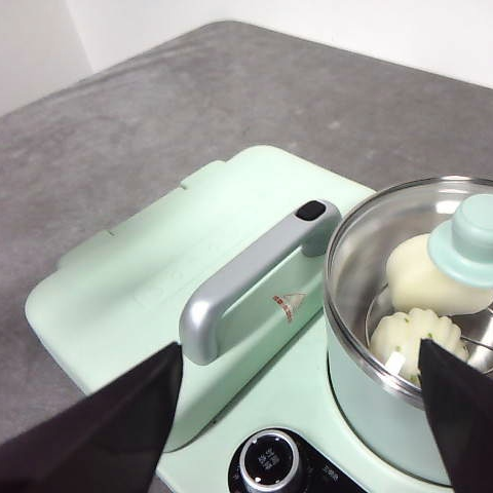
How far apart are the jaw tips and the smooth bun at (x=424, y=275)? In meters, please. Answer in JSON.
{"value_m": 0.171}

Please report the distance between the lens and the lid knob at (x=479, y=245). In meters, please. Answer in JSON.
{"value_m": 0.212}

How far laterally do the gripper fingers have to travel to be aligned with the lid knob at (x=479, y=245)? In meters, please. Answer in JSON. Use signs: + is right.
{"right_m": 0.082}

